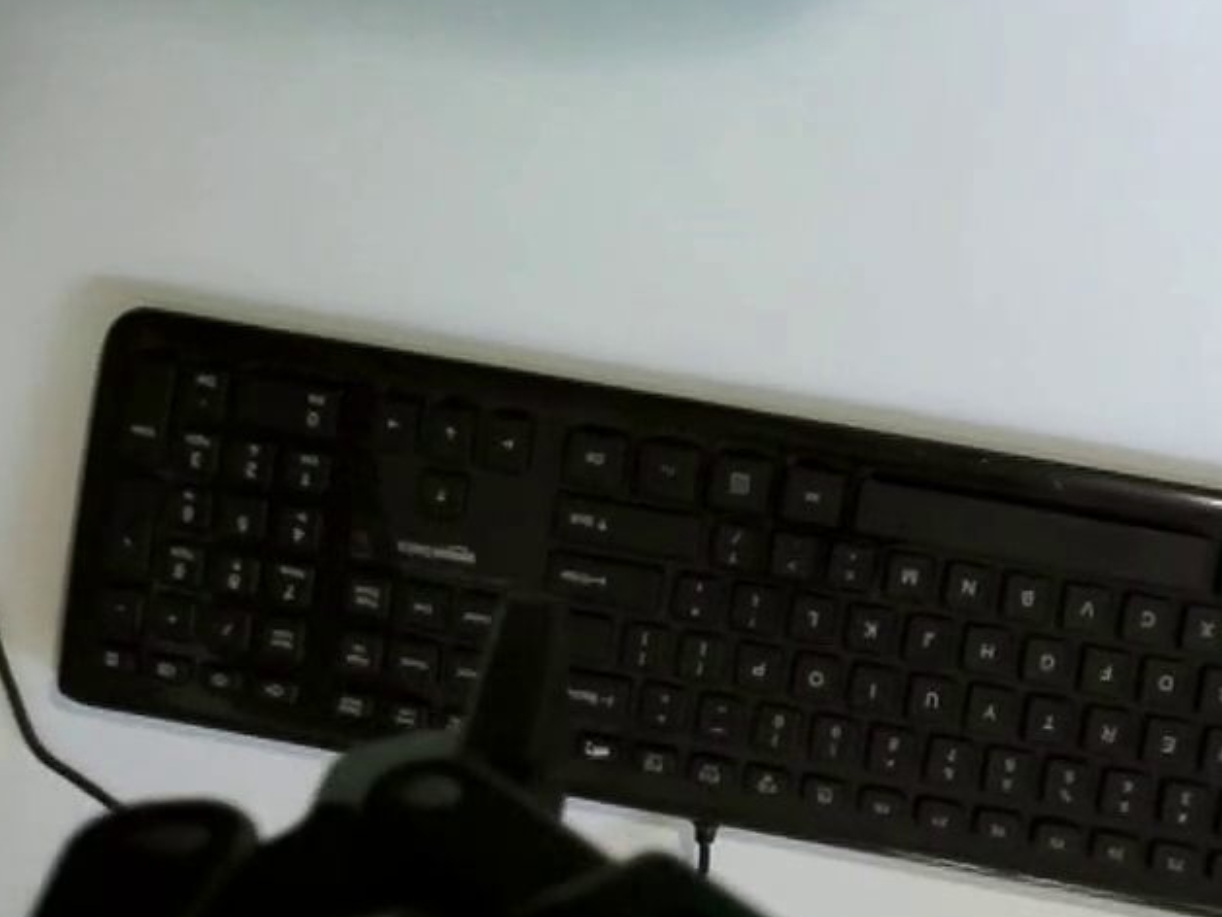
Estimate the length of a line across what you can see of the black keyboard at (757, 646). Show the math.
Real span: about 13.5 cm
Edge pixels: (726, 822), (799, 420)
Apparent span = sqrt((799 - 726)^2 + (822 - 420)^2) = 409 px
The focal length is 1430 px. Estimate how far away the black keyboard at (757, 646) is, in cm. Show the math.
Distance from the camera = focal length * real span / apparent span = 1430 * 13.5 / 409 = 47.2 cm
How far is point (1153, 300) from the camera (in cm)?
45.4
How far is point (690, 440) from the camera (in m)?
0.46
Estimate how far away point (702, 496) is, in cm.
46.3
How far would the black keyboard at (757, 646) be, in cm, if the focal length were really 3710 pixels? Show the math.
Distance from the camera = focal length * real span / apparent span = 3710 * 13.5 / 409 = 122.5 cm
